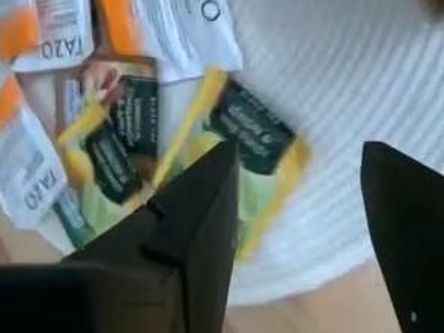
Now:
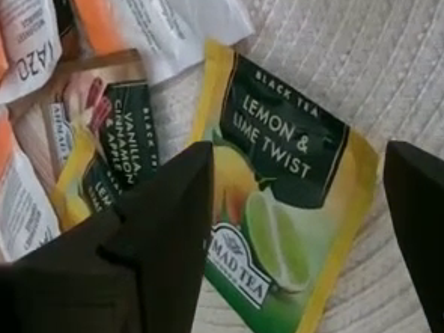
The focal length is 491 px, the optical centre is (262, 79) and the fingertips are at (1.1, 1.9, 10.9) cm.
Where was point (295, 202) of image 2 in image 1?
[256, 171]
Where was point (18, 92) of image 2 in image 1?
[38, 66]
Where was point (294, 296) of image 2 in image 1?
[246, 224]
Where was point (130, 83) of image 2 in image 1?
[142, 78]
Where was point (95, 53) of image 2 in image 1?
[114, 51]
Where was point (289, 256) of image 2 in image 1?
[247, 201]
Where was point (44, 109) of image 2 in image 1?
[58, 82]
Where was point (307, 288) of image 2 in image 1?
[255, 219]
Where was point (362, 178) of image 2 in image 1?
[298, 161]
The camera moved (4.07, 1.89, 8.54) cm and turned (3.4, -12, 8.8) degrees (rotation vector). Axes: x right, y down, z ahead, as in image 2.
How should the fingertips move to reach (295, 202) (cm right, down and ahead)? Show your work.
In image 1: (256, 171)
Lens distortion: small
Without the rotation = (256, 171) rotated by (-3.4, 12, -8.8) degrees = (377, 196)
Disparity in x = 377 − 295 = 82 px
Pixels from centre = 377 − 262 = 115 px
Depth = (focal length × move right − pixels from centre × move ahead) / disparity = (491 × 4.07 − 115 × 8.54) / 82 = (1998.37 − 982.1) / 82 = 1016.27 / 82 = 12.4 cm
Right of the camera = (x − centre x) × depth / focal length = (295 − 262) × 12.4 / 491 = 0.8 cm
Down from the camera = (y − centre y) × depth / focal length = (202 − 79) × 12.4 / 491 = 3.1 cm
From the fingertips = (right, down, depth) − fingertips = (0.8, 3.1, 12.4) − (1.1, 1.9, 10.9) = (-0.3, 1.2, 1.5) cm
If I closed now, would that point be between the fingertips? maybe
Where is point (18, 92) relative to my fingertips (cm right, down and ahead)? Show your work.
In image 1: (38, 66)
Lens distortion: small
Without the rotation = (38, 66) rotated by (-3.4, 12, -8.8) degrees = (155, 120)
Disparity in x = 155 − 18 = 137 px
Pixels from centre = 155 − 262 = -107 px
Depth = (focal length × move right − pixels from centre × move ahead) / disparity = (491 × 4.07 − (-107) × 8.54) / 137 = (1998.37 − (-913.78)) / 137 = 2912.15 / 137 = 21.3 cm
Right of the camera = (x − centre x) × depth / focal length = (18 − 262) × 21.3 / 491 = -10.6 cm
Down from the camera = (y − centre y) × depth / focal length = (92 − 79) × 21.3 / 491 = 0.6 cm
From the fingertips = (right, down, depth) − fingertips = (-10.6, 0.6, 21.3) − (1.1, 1.9, 10.9) = (-11.7, -1.3, 10.4) cm
If I closed now, would that point be between the fingertips? no
